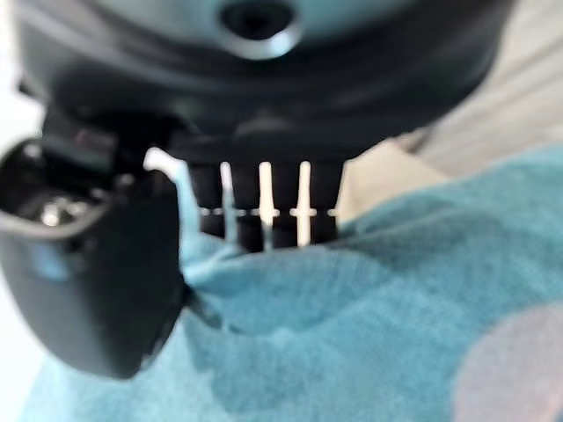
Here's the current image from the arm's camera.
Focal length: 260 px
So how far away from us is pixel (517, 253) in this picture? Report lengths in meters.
Maybe 0.090 meters.
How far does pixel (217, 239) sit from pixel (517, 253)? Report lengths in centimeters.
approx 11.5 centimeters
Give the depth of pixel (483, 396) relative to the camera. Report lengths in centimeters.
Maybe 8.1 centimeters.
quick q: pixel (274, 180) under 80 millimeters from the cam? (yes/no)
No.
